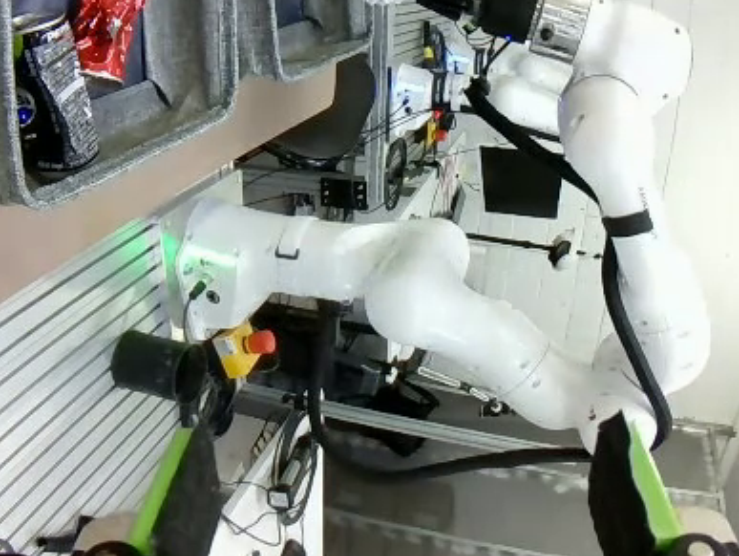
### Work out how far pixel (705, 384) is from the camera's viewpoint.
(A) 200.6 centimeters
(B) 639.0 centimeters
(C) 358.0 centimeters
(C)

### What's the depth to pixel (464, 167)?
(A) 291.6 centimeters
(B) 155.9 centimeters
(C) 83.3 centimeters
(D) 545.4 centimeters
(A)

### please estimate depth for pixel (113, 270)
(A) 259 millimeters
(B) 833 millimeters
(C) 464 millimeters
(B)

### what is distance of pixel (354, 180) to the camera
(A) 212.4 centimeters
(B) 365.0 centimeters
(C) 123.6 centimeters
(A)

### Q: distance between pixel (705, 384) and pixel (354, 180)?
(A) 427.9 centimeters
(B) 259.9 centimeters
(B)

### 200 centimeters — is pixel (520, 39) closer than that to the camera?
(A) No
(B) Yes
(B)

